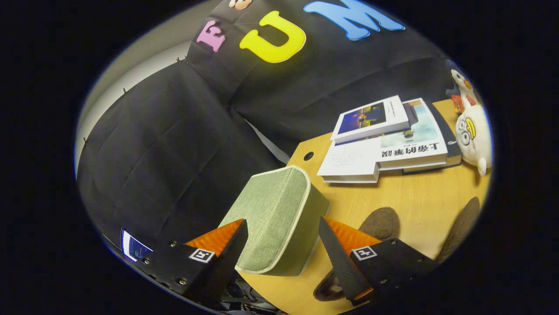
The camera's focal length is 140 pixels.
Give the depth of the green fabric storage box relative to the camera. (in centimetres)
23.0

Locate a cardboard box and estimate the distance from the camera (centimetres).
not in view

